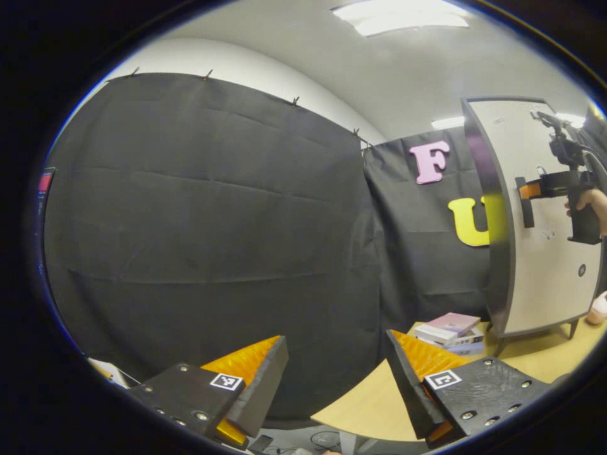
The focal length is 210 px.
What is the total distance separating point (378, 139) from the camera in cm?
281.4

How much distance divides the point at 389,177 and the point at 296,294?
1.095 meters

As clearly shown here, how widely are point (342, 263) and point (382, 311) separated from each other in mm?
478

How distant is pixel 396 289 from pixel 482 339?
690 millimetres

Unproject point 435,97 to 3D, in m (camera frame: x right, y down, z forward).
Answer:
(1.808, -2.176, 1.850)

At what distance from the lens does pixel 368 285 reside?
111.2 cm

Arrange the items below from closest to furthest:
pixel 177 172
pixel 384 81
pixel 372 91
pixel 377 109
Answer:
1. pixel 177 172
2. pixel 384 81
3. pixel 372 91
4. pixel 377 109

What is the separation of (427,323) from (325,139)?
51.35 inches

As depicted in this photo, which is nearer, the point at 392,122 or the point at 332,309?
the point at 332,309

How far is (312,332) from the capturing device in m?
0.829

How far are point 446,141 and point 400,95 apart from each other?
177.7 cm

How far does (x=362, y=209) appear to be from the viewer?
50.82 inches

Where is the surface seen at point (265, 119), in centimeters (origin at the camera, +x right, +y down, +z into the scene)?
(-21.8, -63.0, 90.1)

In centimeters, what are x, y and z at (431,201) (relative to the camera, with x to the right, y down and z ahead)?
(79.5, -19.2, 107.2)

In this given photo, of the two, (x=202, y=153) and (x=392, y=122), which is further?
(x=392, y=122)

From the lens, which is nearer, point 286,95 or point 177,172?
point 177,172

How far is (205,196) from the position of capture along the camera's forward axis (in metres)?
0.669

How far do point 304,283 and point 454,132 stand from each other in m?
1.522

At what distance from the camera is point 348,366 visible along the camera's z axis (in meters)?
0.876

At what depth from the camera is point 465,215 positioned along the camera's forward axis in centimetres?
89.8

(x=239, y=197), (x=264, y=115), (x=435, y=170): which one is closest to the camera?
(x=239, y=197)

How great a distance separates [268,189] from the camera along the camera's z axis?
0.855 meters

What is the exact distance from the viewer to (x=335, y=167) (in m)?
1.200
